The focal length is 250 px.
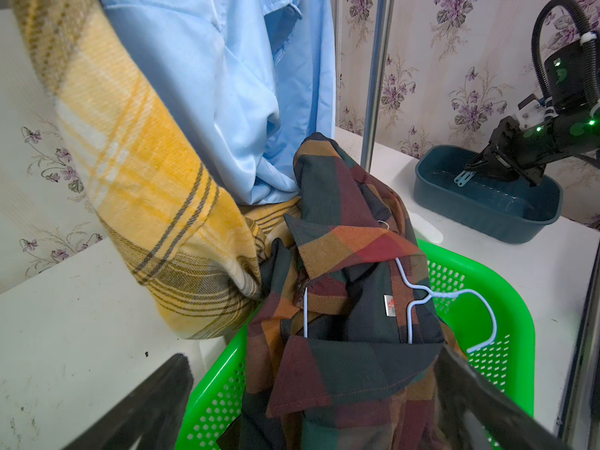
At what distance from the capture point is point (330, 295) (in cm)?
25.3

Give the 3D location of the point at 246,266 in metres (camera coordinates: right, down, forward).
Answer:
(-0.050, 0.037, 0.243)

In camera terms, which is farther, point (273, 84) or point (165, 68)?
point (273, 84)

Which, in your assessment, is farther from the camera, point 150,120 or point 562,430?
point 562,430

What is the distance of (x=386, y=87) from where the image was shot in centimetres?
69.4

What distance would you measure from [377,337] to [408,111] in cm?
64.7

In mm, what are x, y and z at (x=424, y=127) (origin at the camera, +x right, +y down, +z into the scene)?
(345, -252, 672)

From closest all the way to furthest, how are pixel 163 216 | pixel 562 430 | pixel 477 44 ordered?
pixel 163 216 → pixel 562 430 → pixel 477 44

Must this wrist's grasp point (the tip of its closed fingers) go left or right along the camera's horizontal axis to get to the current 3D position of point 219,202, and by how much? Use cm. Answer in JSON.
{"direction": "left", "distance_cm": 5.6}

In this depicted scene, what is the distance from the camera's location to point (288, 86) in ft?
1.377

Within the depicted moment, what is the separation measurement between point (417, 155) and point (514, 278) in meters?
0.431

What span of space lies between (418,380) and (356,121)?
76.5 cm

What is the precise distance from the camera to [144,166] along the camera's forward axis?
12.3 centimetres

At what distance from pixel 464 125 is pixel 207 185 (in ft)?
2.222

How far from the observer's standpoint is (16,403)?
0.339 metres

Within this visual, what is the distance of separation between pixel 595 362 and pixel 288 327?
40.9cm

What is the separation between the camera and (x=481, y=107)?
555 millimetres

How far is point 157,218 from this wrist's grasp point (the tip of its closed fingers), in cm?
10.7

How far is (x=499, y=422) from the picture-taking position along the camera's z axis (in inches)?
2.43

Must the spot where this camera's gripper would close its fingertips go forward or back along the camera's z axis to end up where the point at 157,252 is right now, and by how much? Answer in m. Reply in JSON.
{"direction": "forward", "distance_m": 0.061}

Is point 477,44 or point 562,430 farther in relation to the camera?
point 477,44

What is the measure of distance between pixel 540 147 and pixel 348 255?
345 millimetres

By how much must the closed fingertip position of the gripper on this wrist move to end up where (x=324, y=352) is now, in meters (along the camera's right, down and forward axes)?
(0.016, 0.053, 0.120)

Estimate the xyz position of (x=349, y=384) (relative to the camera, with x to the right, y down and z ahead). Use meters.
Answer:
(0.040, 0.120, 0.203)

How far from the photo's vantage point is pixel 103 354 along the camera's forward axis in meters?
0.371

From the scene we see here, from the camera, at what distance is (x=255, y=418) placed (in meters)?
0.231

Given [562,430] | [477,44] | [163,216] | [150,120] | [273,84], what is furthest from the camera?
[477,44]
